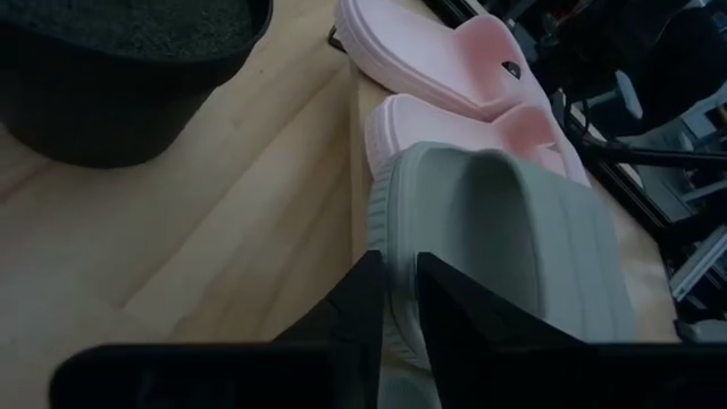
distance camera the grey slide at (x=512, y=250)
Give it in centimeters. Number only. 14.2
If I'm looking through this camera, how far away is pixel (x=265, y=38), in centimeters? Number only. 30.1
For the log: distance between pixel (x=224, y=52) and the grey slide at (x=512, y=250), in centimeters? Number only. 13.3
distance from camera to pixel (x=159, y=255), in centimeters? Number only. 18.6
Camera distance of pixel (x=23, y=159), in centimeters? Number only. 17.0
